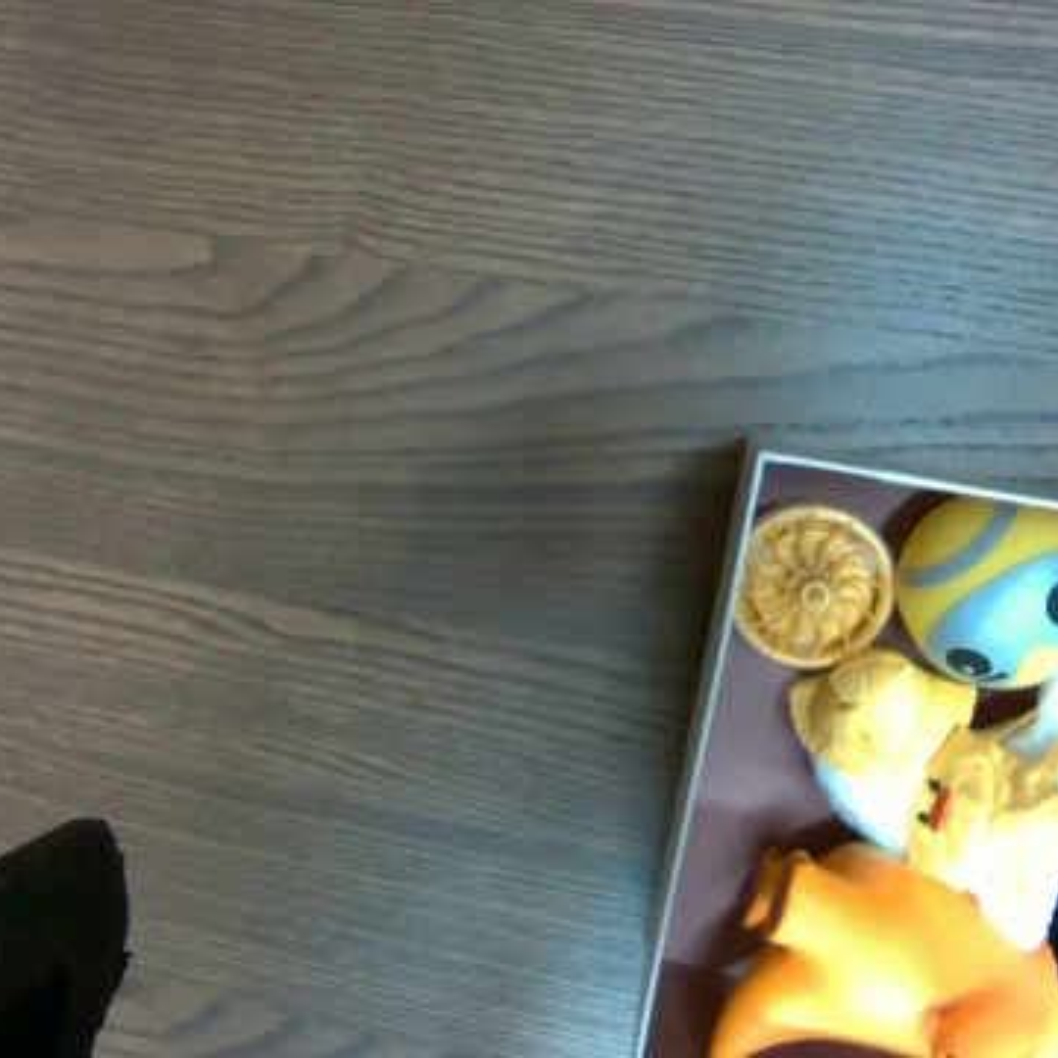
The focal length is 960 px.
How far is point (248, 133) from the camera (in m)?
0.324
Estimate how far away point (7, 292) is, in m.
0.342
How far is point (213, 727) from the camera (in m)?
0.353
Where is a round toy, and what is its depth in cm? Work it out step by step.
Position in the image: (1009, 586)
Edges: (989, 687), (1017, 507)
Apparent size = √((1017 - 989)² + (687 - 507)²) = 182 px
Physical size ≈ 5.1 cm
Distance = focal length · physical size / apparent size = 960 · 5.1 / 182 = 26.9 cm
